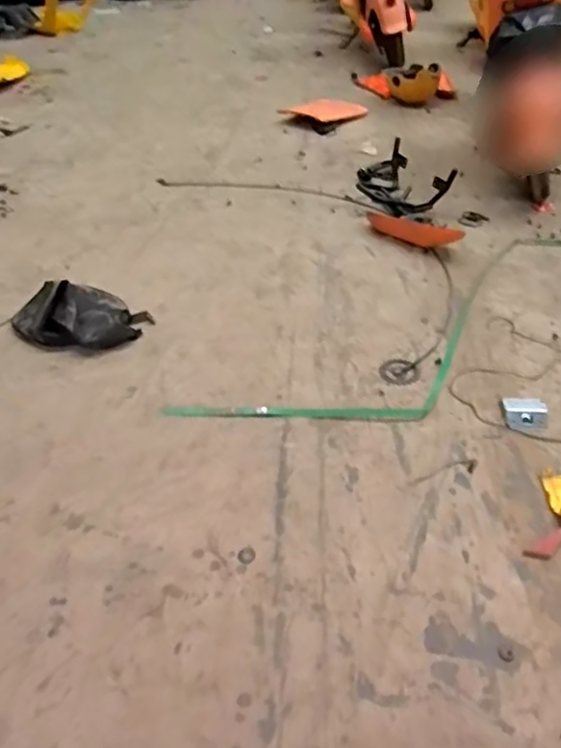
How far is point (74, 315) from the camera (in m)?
1.338
